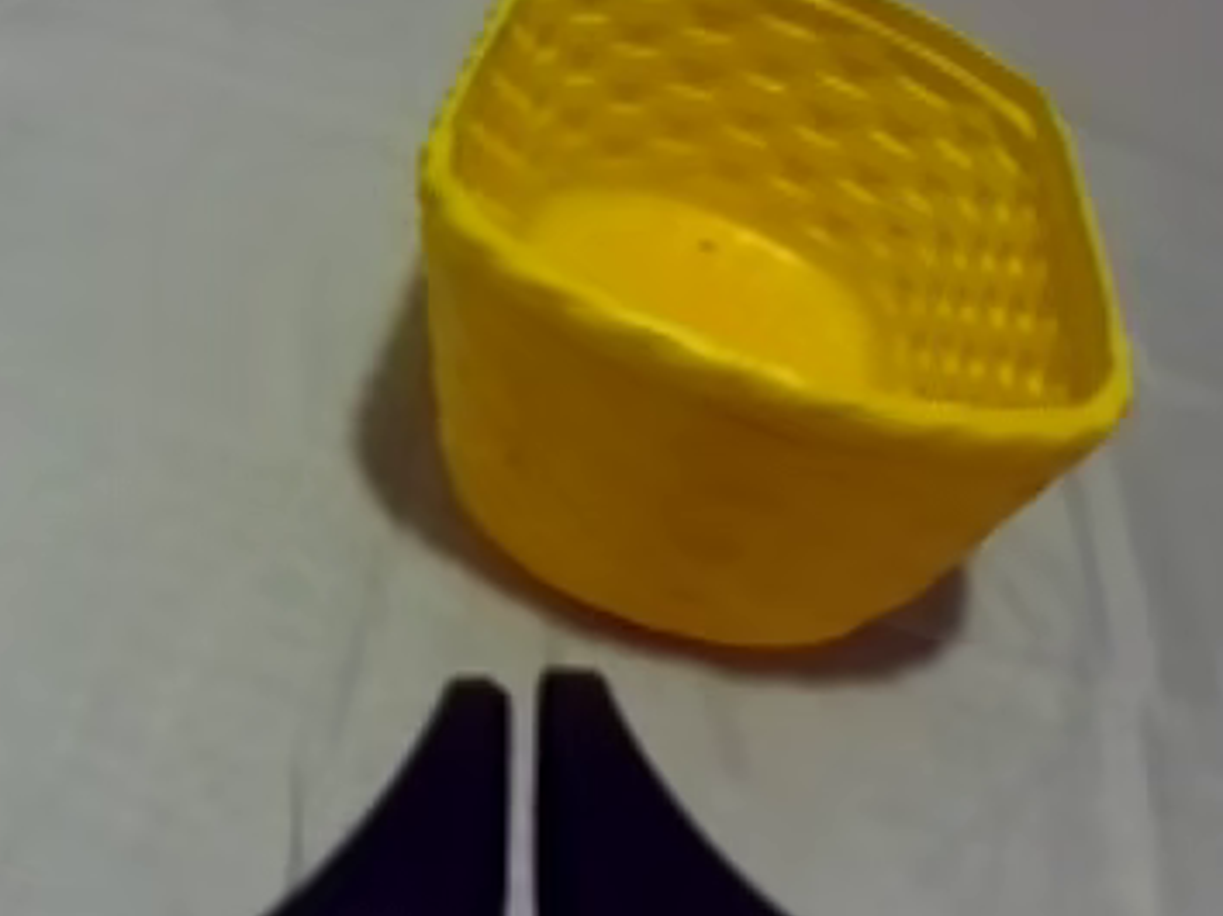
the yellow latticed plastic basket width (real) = 0.163 m
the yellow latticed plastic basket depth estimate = 0.459 m
